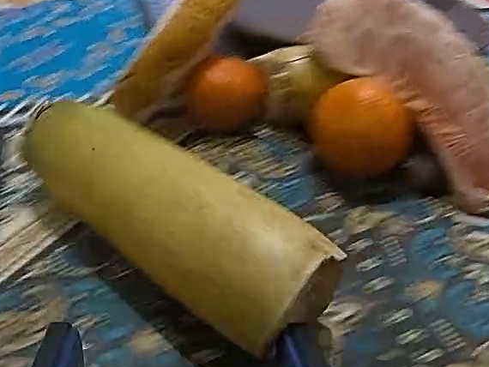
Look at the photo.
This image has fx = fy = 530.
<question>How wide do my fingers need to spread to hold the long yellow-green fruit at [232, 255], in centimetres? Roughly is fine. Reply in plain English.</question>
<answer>A grasp on the long yellow-green fruit at [232, 255] requires a jaw opening of about 3 centimetres.</answer>
